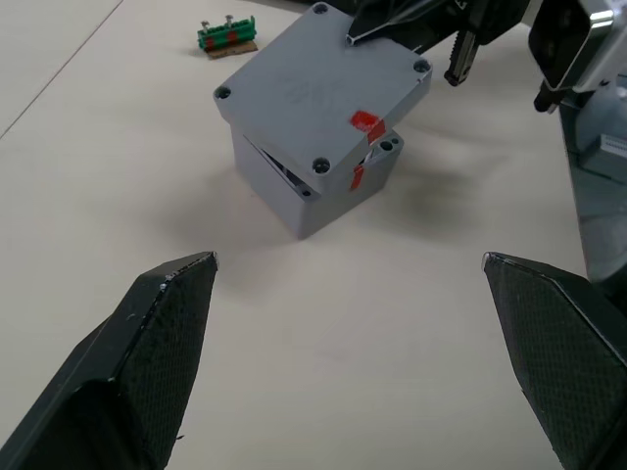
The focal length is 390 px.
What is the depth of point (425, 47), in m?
0.208
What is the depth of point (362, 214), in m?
0.249
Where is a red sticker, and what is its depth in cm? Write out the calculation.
Location: (364, 121)
Opposite edges: (357, 112), (380, 136)
Size in the image = √((380 − 357)² + (136 − 112)²) = 33 px
Physical size ≈ 1.5 cm
Depth = focal length × physical size / size in the image = 390 × 1.5 / 33 = 17.7 cm
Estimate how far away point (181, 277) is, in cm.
7.8
